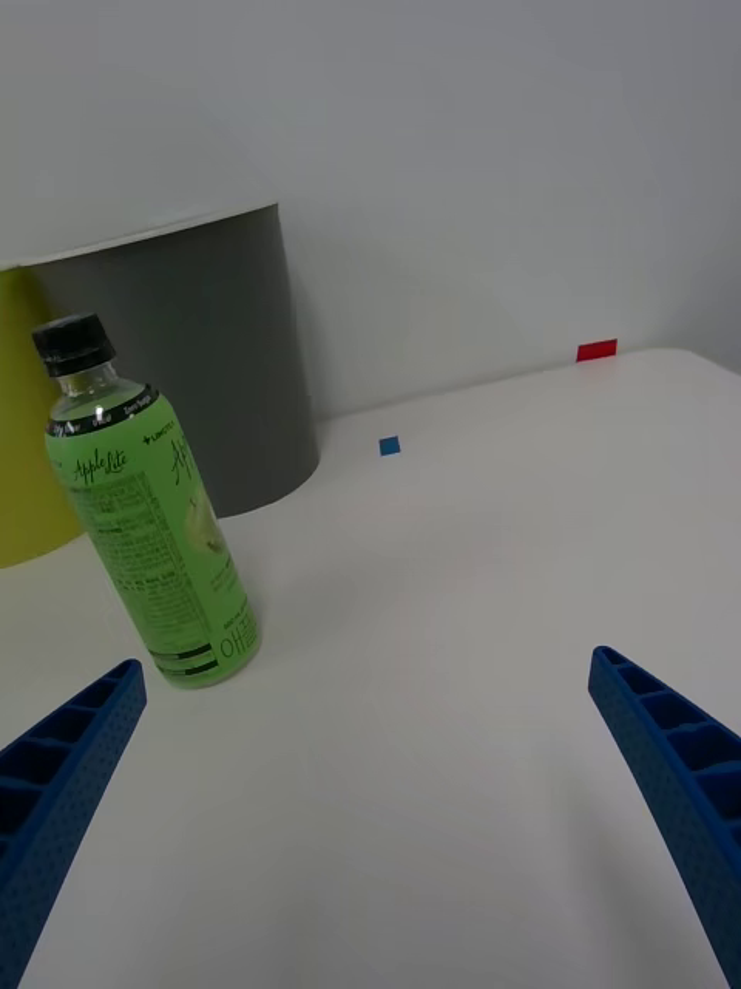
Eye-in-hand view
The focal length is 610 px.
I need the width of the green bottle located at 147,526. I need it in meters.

approximately 0.061 m

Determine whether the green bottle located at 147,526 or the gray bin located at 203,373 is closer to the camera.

the green bottle

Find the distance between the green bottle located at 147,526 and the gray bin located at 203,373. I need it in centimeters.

approximately 19.3 cm

